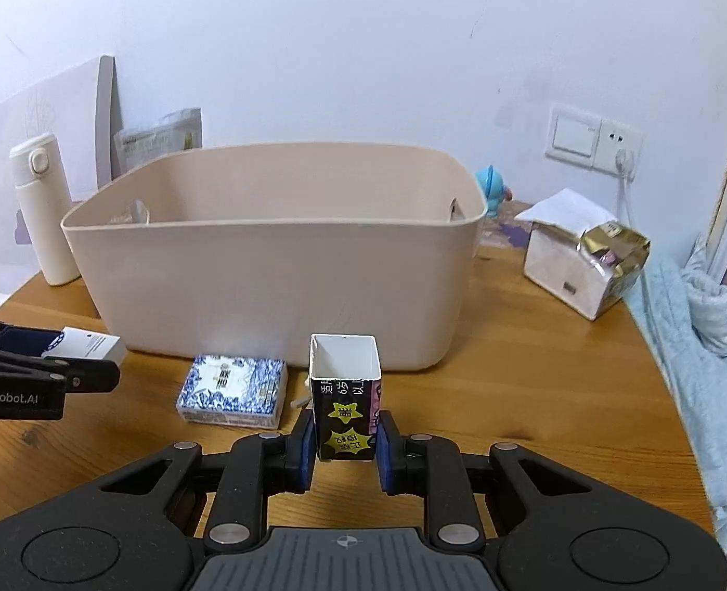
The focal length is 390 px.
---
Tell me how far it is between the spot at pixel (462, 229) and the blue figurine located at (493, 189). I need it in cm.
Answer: I'd say 35.4 centimeters.
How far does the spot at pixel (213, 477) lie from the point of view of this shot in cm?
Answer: It's 8.0 centimeters away.
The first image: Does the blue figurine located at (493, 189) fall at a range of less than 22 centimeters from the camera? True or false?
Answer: False
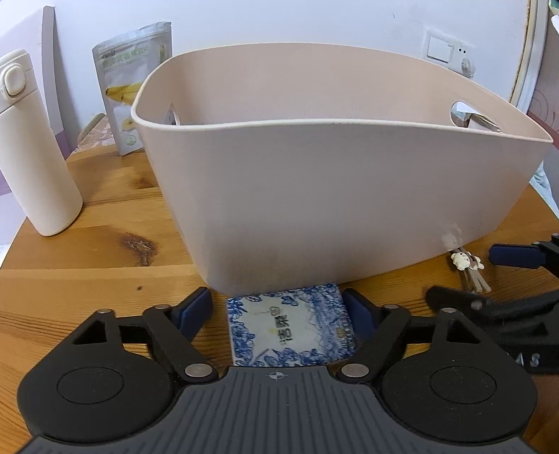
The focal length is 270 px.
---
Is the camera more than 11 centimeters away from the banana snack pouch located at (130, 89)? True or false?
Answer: True
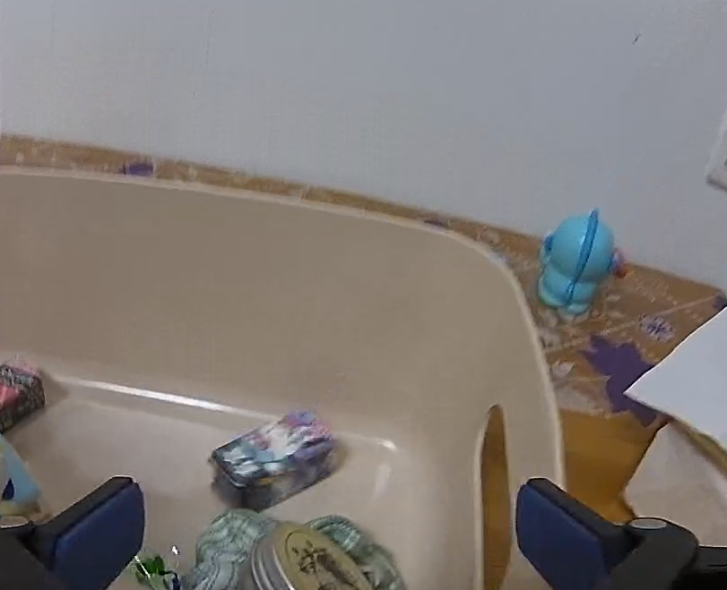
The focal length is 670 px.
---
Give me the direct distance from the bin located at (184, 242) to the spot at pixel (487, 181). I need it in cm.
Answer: Somewhere around 30.0 centimeters.
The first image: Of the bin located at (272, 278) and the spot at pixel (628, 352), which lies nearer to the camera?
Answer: The bin located at (272, 278) is closer to the camera.
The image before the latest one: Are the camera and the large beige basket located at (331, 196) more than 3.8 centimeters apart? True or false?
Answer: True
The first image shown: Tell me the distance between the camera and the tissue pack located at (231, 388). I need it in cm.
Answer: 22.4 centimeters, roughly.
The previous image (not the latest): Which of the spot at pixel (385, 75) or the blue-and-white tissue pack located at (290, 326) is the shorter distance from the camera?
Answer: the blue-and-white tissue pack located at (290, 326)
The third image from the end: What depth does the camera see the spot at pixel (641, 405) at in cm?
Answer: I'd say 24.2 centimeters.
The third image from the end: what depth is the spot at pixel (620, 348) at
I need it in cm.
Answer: I'd say 29.9 centimeters.
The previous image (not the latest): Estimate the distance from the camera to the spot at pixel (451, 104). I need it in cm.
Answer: It's about 23.5 centimeters away.
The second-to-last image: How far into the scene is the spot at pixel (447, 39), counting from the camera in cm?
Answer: Maybe 40.5 centimeters.
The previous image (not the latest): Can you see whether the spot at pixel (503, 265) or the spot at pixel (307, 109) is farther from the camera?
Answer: The spot at pixel (307, 109) lies farther out.
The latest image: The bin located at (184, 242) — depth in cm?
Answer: It's 28.1 centimeters away.
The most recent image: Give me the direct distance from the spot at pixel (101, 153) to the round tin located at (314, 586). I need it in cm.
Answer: Estimated: 47.0 centimeters.
